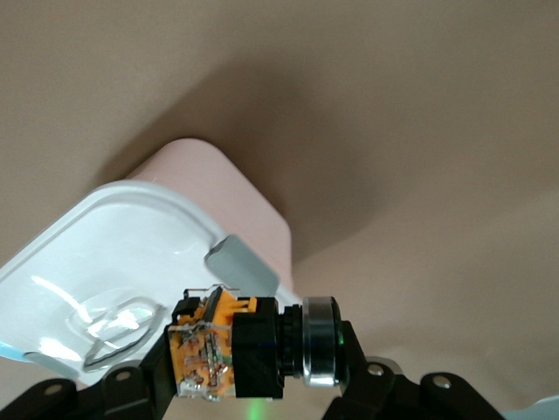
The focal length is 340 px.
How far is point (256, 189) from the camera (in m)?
0.396
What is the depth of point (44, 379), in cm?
79.7
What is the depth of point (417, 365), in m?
0.610
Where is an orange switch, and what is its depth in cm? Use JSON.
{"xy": [203, 350], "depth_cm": 12.8}
